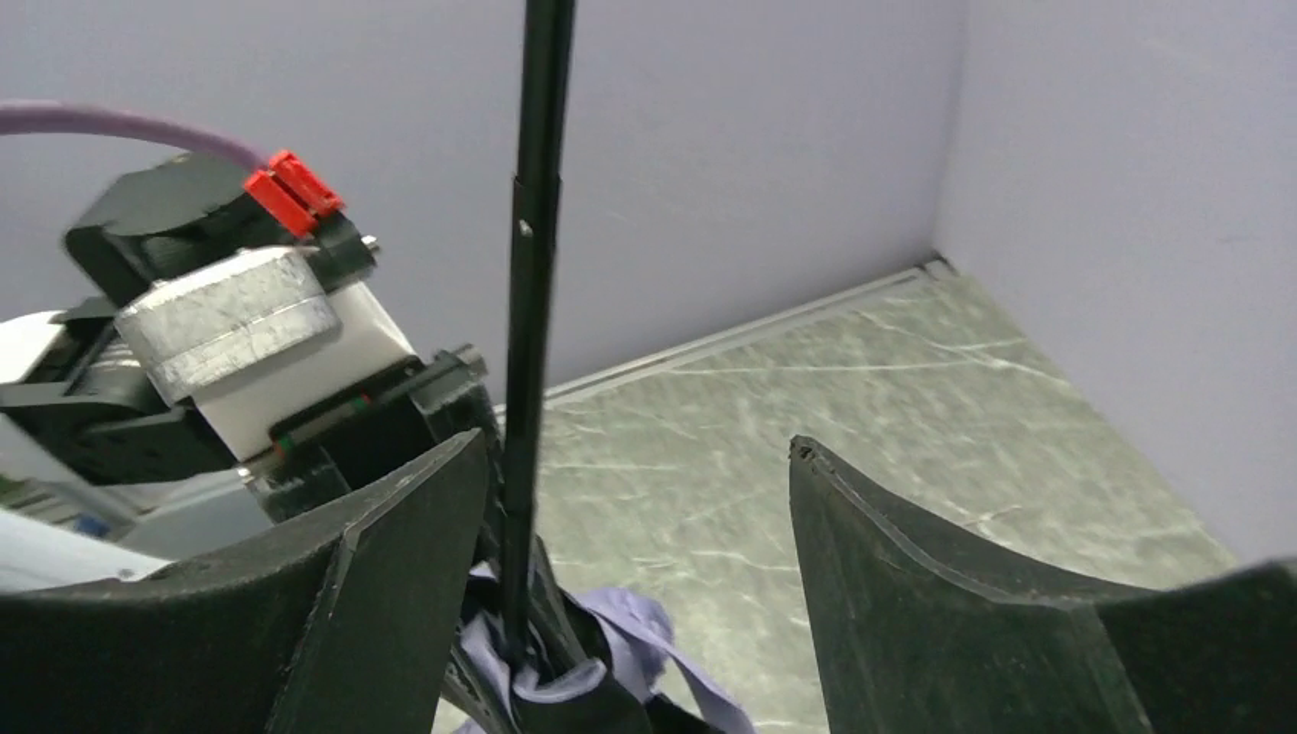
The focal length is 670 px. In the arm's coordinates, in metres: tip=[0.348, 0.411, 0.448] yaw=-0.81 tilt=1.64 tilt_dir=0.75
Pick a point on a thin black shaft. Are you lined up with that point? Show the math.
Thin black shaft: pixel (537, 279)
Spot straight below the gripper: (724, 694)
Gap right in the picture ≈ -0.011 m
Gap up in the picture ≈ 0.012 m
Picture right, in the arm's axes = (cos(yaw), sin(yaw)) = (cos(-0.81), sin(-0.81)) = (0.689, -0.724)
Picture up, in the arm's axes = (-sin(yaw), cos(yaw)) = (0.724, 0.689)
Move = gap right × picture right + gap up × picture up = -0.011 × (0.689, -0.724) + 0.012 × (0.724, 0.689) = (0.001, 0.016) m
New position = tip + move = (0.348, 0.411) + (0.001, 0.016) = (0.349, 0.427) m
Length of the move = √(0.001² + 0.016²) = 0.016 m
Lined up (within 0.02 m)? 0.016 < 0.02, so yes
